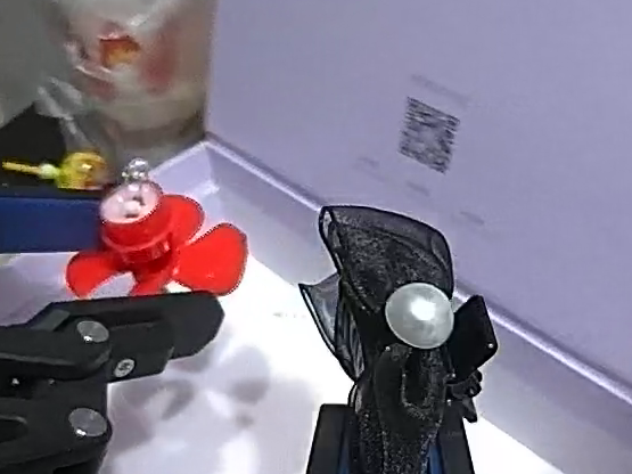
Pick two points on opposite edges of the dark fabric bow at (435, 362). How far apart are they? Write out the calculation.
Actual span ~ 2.5 cm
Edges: (353, 386), (496, 346)
Span in pixels = sqrt((496 - 353)**2 + (386 - 346)**2) = 148 px
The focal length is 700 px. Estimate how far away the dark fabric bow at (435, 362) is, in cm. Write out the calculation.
Depth = focal length * actual span / span in pixels = 700 * 2.5 / 148 = 11.8 cm
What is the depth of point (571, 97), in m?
0.17
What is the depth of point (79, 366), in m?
0.12
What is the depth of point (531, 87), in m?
0.18
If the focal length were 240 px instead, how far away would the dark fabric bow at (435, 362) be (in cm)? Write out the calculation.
Depth = focal length * actual span / span in pixels = 240 * 2.5 / 148 = 4.1 cm
